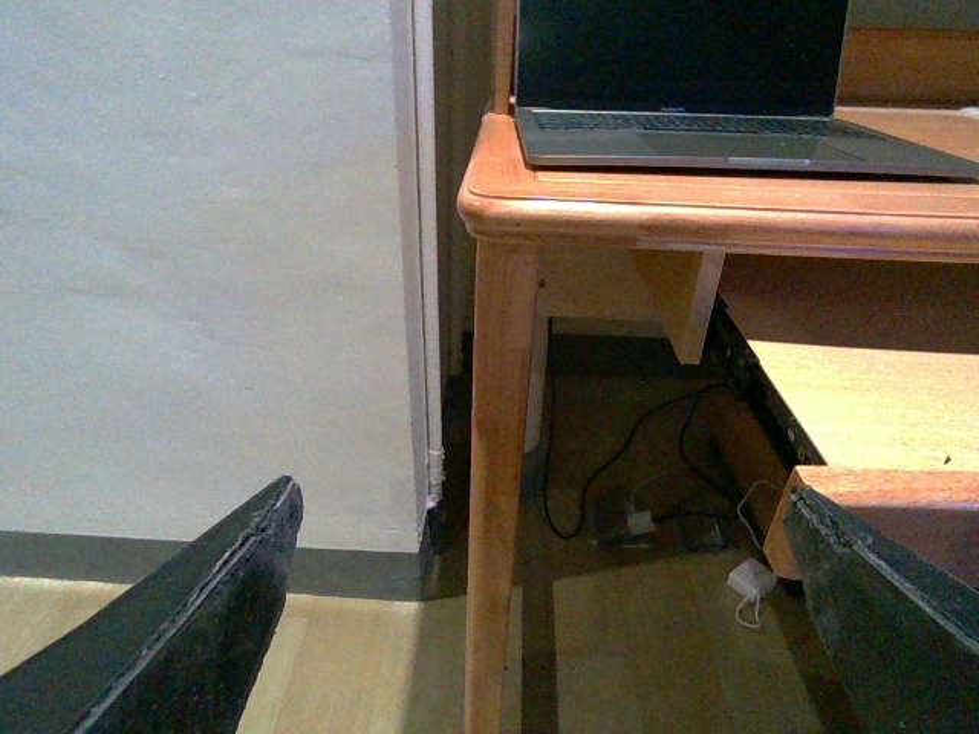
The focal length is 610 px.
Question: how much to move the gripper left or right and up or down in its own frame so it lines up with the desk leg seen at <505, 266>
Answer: 0.1 cm to the right, 5.6 cm down

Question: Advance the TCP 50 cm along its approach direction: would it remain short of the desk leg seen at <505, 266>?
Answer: nope

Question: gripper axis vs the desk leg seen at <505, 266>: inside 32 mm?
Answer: nope

